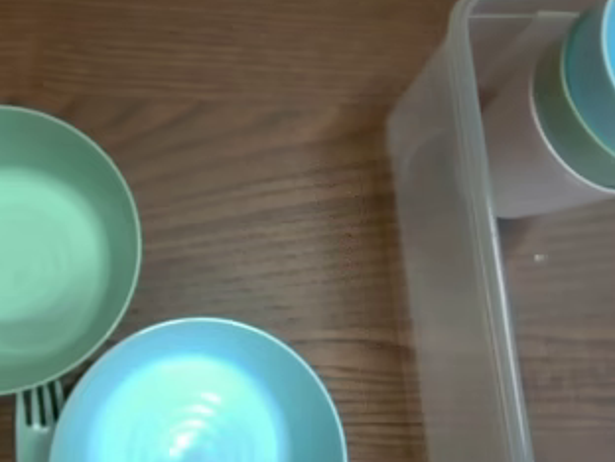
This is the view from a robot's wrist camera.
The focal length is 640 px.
(1) How far away does the point at (x=485, y=447) sit from the point where this was shot?
A) 25.7 cm
B) 12.1 cm
C) 17.7 cm
D) 37.3 cm
Solution: A
(2) How far away does the point at (x=414, y=109) sit from the point where this was shot?
A) 15.4 cm
B) 32.7 cm
C) 3.4 cm
D) 7.2 cm
Solution: B
(3) How far away does the point at (x=566, y=350) sit from the point where this was shot?
A) 35.8 cm
B) 22.8 cm
Solution: A
(4) How far away does the point at (x=357, y=119) sit from the point where this was shot?
A) 35.9 cm
B) 22.8 cm
C) 14.5 cm
D) 9.2 cm
Solution: A
(5) How far away does the point at (x=243, y=425) sit from the point where this was shot?
A) 14.7 cm
B) 29.6 cm
Solution: B
(6) How far away does the point at (x=550, y=291) sit from the point where this was shot?
A) 36.4 cm
B) 23.6 cm
C) 15.3 cm
Solution: A
